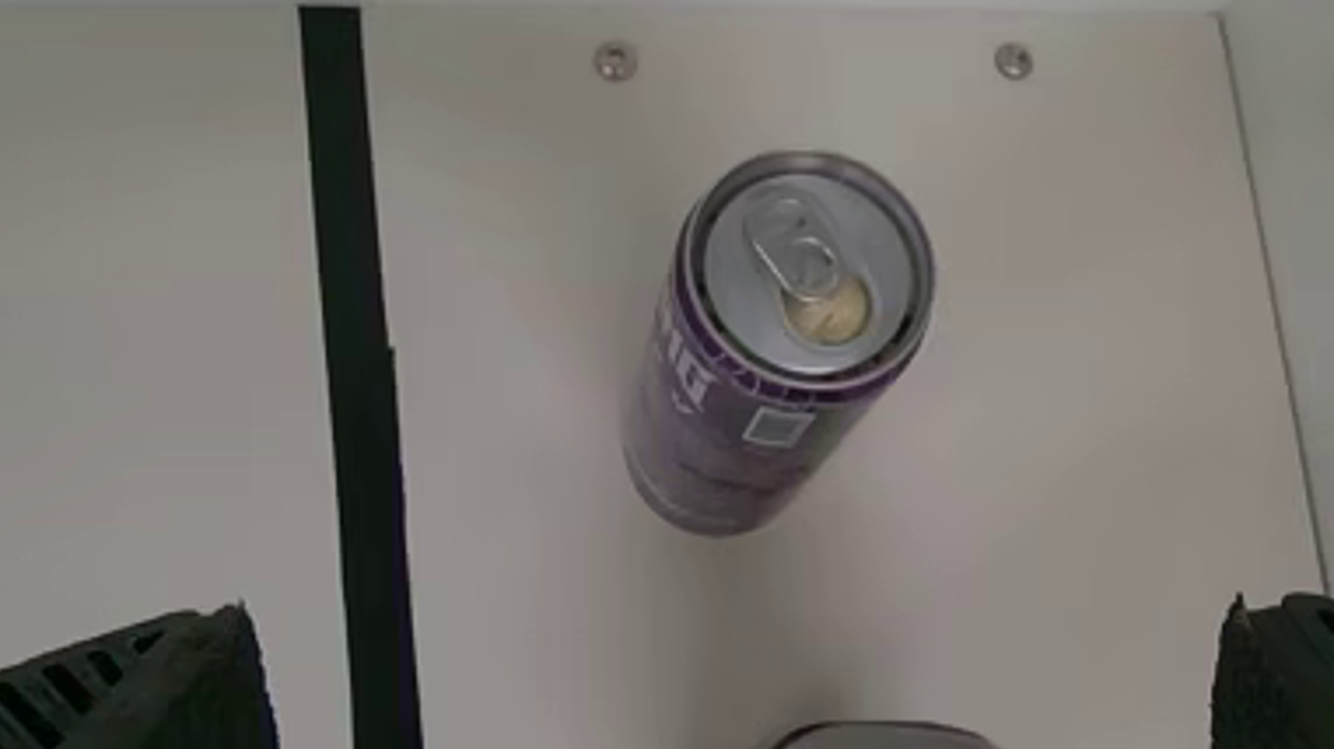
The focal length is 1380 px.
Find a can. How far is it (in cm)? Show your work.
Location: (796, 299)
Endpoints: (673, 259), (855, 418)
Size in pixels = √((855 − 673)² + (418 − 259)²) = 242 px
Physical size ≈ 5.1 cm
Depth = focal length × physical size / size in pixels = 1380 × 5.1 / 242 = 29.1 cm
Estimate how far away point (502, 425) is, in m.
0.423
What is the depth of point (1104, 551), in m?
0.461
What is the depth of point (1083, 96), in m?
0.492
